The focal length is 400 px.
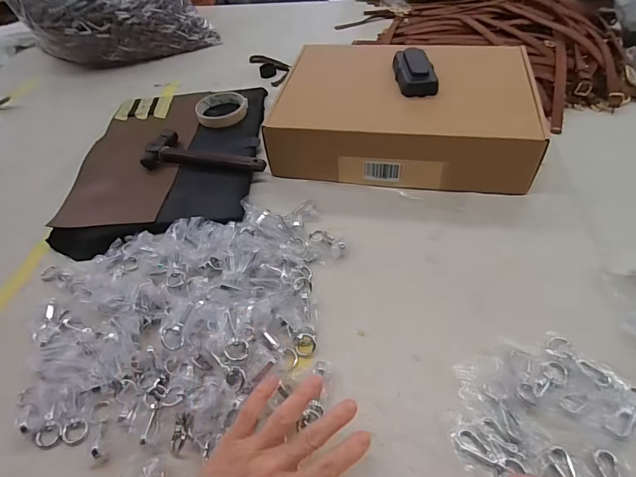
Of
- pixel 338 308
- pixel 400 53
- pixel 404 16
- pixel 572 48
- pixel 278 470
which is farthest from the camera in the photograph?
pixel 404 16

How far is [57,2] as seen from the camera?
0.777 metres

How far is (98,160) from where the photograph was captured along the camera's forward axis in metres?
0.635

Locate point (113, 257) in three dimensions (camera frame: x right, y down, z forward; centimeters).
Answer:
(-25.6, 2.4, 49.9)

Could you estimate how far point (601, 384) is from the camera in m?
0.354

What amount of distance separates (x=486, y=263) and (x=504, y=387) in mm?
144

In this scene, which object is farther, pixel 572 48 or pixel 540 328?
pixel 572 48

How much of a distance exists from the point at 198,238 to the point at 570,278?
42.4 centimetres

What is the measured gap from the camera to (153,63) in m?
0.897

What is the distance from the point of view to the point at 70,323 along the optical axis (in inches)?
17.40

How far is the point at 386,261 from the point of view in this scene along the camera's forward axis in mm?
477

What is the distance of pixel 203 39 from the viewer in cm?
92.6

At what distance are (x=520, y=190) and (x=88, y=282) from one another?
54.0cm

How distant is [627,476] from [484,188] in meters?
0.330

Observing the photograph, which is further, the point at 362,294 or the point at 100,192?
the point at 100,192

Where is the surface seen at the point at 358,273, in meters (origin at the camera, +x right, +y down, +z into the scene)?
(0.048, 0.042, 0.467)

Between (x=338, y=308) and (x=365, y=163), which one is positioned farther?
(x=365, y=163)

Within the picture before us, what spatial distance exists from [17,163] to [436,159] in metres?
0.666

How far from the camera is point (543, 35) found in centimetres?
73.0

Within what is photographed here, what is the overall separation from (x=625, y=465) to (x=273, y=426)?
27.9cm

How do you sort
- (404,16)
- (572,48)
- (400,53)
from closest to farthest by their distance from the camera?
1. (400,53)
2. (572,48)
3. (404,16)

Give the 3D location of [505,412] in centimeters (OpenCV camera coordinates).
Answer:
(16.1, 14.9, 34.2)

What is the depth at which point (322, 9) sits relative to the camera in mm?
1056
